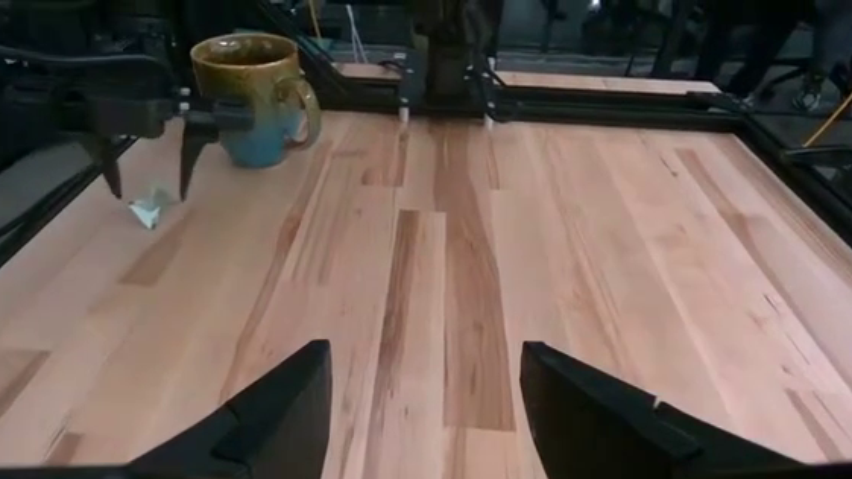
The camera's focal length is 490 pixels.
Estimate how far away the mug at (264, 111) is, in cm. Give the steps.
True span ~ 13.0 cm
Opposite edges: (234, 34), (282, 157)
Span in the image = sqrt((282 - 234)**2 + (157 - 34)**2) = 132 px
Distance = focal length * true span / span in the image = 490 * 13.0 / 132 = 48.3 cm
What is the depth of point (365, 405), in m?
0.302
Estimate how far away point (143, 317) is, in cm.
35.5
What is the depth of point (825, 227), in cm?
45.7
